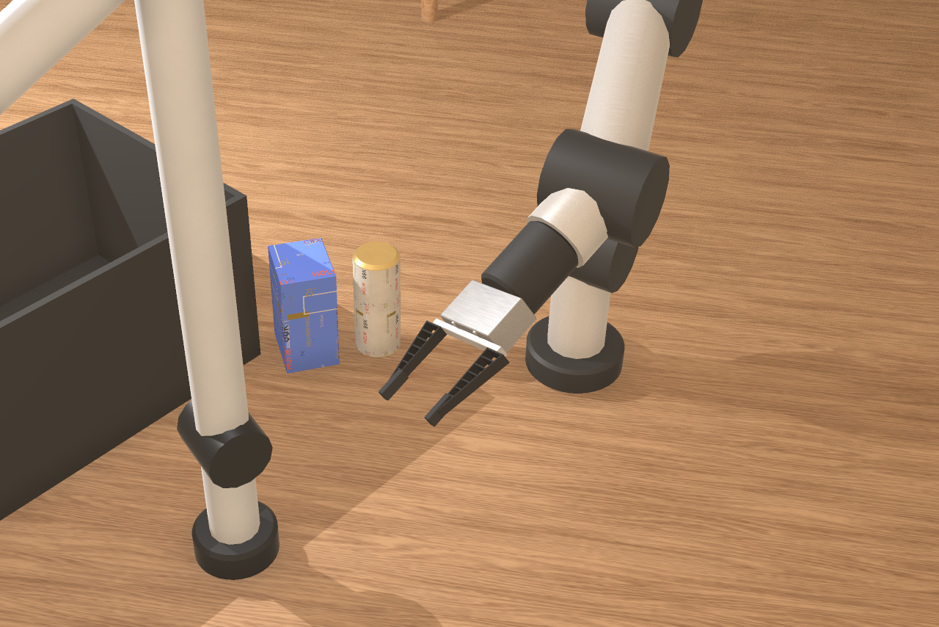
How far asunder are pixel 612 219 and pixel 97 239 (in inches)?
30.28

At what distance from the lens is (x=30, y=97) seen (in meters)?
1.993

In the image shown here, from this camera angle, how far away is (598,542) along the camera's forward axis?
52.56 inches

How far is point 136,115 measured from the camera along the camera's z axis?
1.960m

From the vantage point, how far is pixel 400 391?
150.3 centimetres

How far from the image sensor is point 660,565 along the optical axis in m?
1.313

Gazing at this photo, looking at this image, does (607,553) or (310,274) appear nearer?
(607,553)

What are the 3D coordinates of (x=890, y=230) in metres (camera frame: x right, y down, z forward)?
(0.565, -0.111, 1.783)

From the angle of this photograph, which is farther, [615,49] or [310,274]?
[310,274]

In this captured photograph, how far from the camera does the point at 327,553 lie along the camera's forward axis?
1312mm

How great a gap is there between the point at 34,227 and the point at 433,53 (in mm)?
787

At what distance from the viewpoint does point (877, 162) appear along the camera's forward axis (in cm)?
191.9

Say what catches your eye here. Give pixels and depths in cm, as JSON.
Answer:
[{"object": "box", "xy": [304, 305], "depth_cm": 146.8}]

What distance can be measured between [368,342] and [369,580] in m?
0.330

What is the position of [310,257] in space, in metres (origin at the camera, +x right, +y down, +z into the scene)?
(-0.177, -0.062, 1.481)

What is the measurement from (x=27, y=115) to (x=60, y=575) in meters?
0.898

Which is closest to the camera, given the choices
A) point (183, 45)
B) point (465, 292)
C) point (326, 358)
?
point (183, 45)

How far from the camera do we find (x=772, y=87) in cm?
208.6
